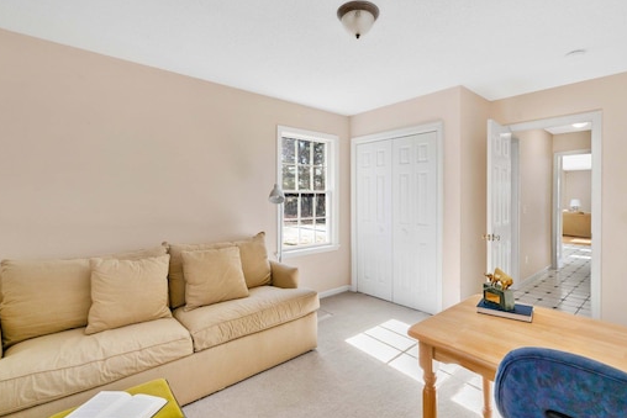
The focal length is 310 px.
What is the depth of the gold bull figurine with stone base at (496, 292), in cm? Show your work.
Edges: (499, 268), (499, 309)
Physical span ≈ 22.9 cm
Span in the image = 309 - 268 = 41 px
Depth = focal length * physical span / span in the image = 310 * 22.9 / 41 = 173.1 cm
